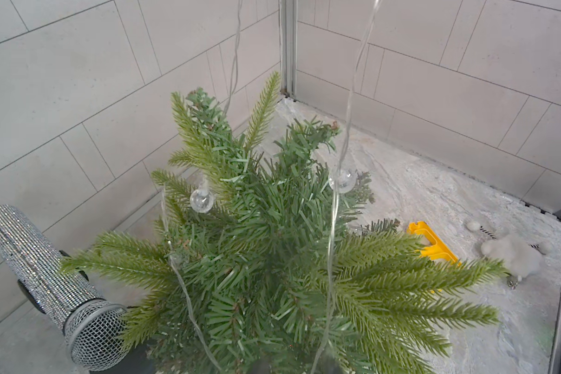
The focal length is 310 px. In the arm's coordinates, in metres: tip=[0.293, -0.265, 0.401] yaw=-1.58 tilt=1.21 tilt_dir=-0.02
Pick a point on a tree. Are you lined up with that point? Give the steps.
Tree: pixel (248, 251)
Going straight down, the gripper lands: below the picture
Gap right in the picture ≈ -0.036 m
Gap up in the picture ≈ 0.100 m
Picture right, in the arm's axes = (cos(yaw), sin(yaw)) = (cos(-1.58), sin(-1.58)) = (-0.009, -1.000)
Picture up, in the arm's axes = (-sin(yaw), cos(yaw)) = (1.000, -0.009)
Move = gap right × picture right + gap up × picture up = -0.036 × (-0.009, -1.000) + 0.100 × (1.000, -0.009) = (0.100, 0.035) m
New position = tip + move = (0.293, -0.265) + (0.100, 0.035) = (0.393, -0.230) m
Length of the move = √(0.100² + 0.035²) = 0.106 m
Lined up (within 0.02 m)? 0.106 ≥ 0.02, so no
